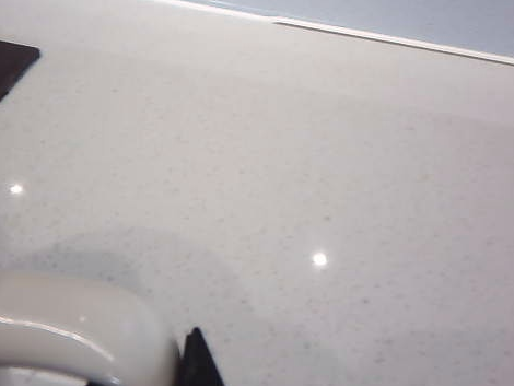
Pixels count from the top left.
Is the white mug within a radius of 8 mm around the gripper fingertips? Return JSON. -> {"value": false}
